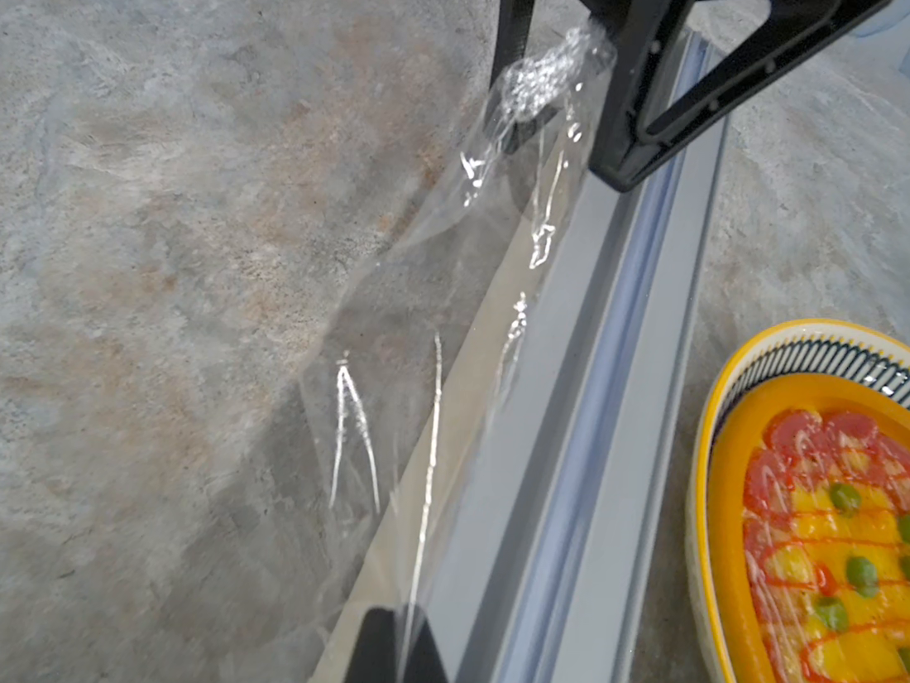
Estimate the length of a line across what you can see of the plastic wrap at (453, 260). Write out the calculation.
Actual size ≈ 17.8 cm
Edges: (334, 560), (535, 55)
Size in pixels = √((535 − 334)² + (560 − 55)²) = 544 px
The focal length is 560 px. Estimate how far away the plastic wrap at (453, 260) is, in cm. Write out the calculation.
Distance = focal length × actual size ÷ size in pixels = 560 × 17.8 ÷ 544 = 18.3 cm
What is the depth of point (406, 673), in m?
0.076
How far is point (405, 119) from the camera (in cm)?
25.2
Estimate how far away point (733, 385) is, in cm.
20.4
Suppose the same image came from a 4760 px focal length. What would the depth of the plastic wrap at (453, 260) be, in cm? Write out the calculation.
Distance = focal length × actual size ÷ size in pixels = 4760 × 17.8 ÷ 544 = 155.8 cm
